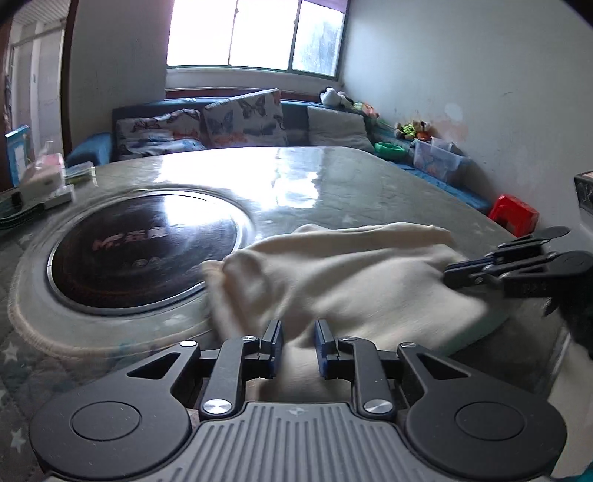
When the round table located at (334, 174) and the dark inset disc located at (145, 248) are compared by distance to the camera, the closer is the dark inset disc.
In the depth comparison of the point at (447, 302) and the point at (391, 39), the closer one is the point at (447, 302).
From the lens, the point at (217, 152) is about 22.2in away.
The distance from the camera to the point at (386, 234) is 10.5in.
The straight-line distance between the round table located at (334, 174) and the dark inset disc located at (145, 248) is 14.8in.
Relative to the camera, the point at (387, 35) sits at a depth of 80.8in.
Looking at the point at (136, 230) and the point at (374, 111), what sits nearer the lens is the point at (136, 230).
